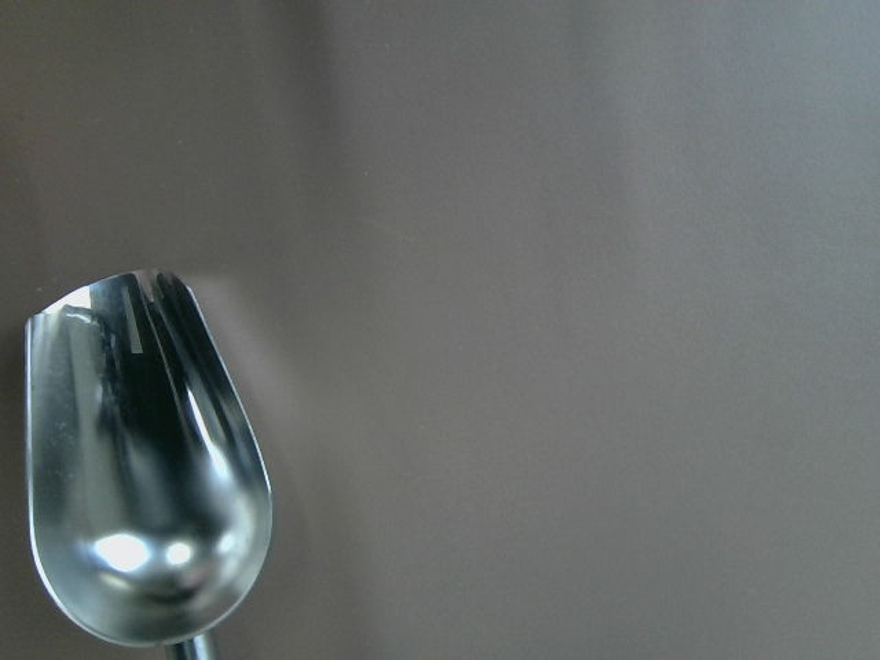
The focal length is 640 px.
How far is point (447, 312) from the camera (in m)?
0.28
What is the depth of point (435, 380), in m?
0.28
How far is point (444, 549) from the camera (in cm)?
29.4
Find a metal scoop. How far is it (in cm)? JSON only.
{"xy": [139, 481], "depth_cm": 26.0}
